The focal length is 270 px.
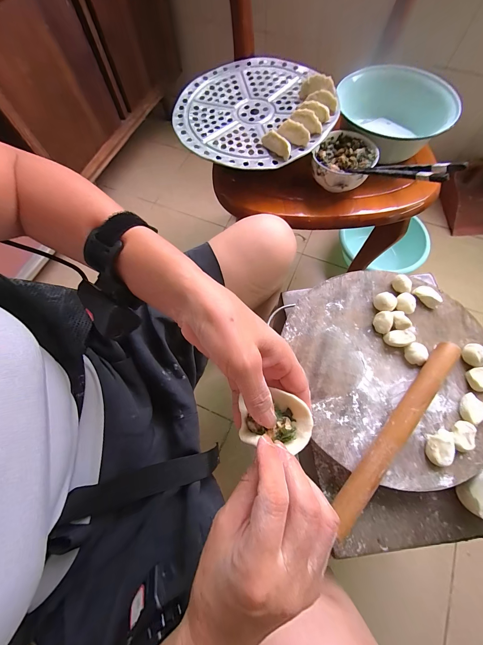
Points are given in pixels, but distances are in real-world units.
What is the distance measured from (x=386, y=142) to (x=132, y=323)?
50.4 cm

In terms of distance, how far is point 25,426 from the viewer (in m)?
0.180

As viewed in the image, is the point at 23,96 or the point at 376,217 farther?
the point at 23,96

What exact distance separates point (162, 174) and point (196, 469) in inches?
45.77

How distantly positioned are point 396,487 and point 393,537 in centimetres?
6.9

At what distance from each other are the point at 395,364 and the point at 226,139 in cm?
45.7

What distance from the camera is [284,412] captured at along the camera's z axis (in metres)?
0.226

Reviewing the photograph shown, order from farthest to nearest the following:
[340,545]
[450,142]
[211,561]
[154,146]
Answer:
1. [154,146]
2. [450,142]
3. [340,545]
4. [211,561]

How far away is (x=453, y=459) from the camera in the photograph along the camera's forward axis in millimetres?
295

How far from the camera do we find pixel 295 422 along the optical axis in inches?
8.77

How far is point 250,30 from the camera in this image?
61.3 cm

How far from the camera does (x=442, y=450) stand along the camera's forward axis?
29.7cm

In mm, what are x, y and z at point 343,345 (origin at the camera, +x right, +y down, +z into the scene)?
(139, 31, 358)

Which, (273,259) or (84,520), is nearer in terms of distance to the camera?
(84,520)

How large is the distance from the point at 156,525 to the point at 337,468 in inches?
9.04

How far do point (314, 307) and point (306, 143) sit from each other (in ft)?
0.933

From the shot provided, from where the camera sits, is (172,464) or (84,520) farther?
(172,464)

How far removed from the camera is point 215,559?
0.171 meters

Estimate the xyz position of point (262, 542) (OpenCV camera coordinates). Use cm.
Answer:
(1.2, 12.2, 14.7)

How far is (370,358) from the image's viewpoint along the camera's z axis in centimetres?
35.1

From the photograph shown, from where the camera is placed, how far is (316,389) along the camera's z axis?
0.339m

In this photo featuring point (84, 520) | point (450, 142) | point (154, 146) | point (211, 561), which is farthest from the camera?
point (154, 146)

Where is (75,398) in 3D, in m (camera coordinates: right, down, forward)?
(-0.182, 0.084, 0.291)
